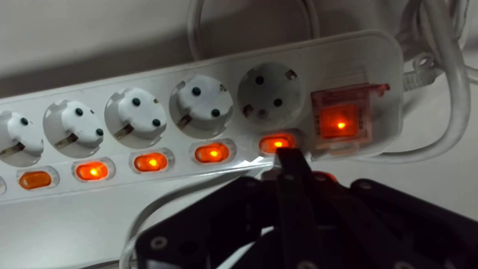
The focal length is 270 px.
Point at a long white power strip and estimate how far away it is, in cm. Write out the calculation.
Pixel: (228, 101)
Edges: (192, 63), (206, 173)
Apparent size = √((206 - 192)² + (173 - 63)²) = 111 px
Actual size ≈ 7.2 cm
Depth = focal length × actual size / apparent size = 270 × 7.2 / 111 = 17.5 cm
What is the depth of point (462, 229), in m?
0.094
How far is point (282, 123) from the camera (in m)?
0.171
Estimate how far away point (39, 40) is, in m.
0.199
